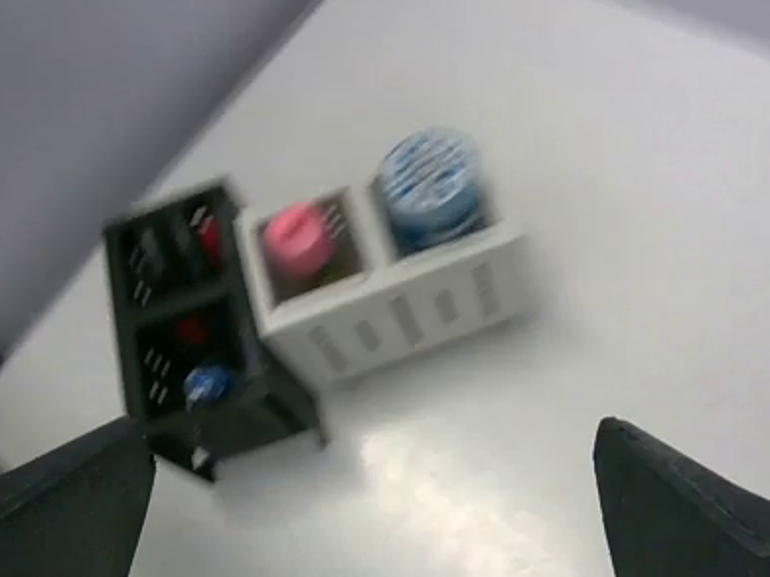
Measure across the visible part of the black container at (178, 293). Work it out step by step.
Physical size ≈ 20.0 cm
Opposite edges: (143, 213), (240, 451)
Size in pixels = √((240 − 143)² + (451 − 213)²) = 257 px
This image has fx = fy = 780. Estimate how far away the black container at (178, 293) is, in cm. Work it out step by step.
Distance from the camera = focal length × physical size ÷ size in pixels = 780 × 20.0 ÷ 257 = 60.7 cm
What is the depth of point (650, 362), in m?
0.61
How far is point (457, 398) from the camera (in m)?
0.63
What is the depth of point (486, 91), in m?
0.75
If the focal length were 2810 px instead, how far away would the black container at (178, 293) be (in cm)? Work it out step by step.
Distance from the camera = focal length × physical size ÷ size in pixels = 2810 × 20.0 ÷ 257 = 218.7 cm
